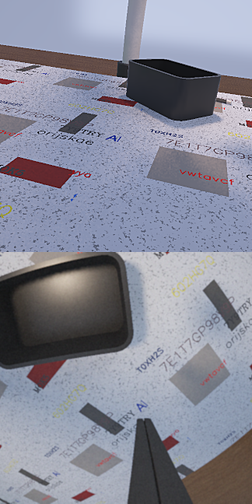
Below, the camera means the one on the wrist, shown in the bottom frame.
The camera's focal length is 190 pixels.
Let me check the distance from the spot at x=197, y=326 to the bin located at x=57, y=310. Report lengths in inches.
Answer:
~9.3 in
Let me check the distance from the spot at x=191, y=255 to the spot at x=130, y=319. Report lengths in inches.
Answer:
~6.7 in
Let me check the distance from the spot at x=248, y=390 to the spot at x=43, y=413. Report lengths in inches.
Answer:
~18.1 in
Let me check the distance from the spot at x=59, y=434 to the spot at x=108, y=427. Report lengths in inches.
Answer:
~4.5 in
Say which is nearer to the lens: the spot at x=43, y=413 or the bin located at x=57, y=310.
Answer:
the bin located at x=57, y=310
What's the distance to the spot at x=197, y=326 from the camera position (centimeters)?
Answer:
~31.4 cm
